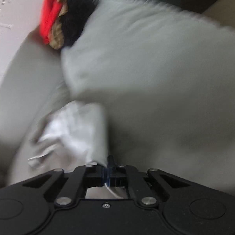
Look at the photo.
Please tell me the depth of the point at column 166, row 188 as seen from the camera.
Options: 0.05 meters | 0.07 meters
0.07 meters
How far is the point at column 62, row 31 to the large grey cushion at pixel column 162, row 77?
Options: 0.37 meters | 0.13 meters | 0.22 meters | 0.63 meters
0.37 meters
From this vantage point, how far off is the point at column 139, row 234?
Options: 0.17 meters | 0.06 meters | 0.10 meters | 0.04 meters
0.04 meters
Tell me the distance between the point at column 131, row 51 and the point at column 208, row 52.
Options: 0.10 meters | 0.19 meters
0.10 meters
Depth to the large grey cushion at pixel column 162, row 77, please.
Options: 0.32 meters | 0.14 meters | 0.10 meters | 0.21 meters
0.14 meters
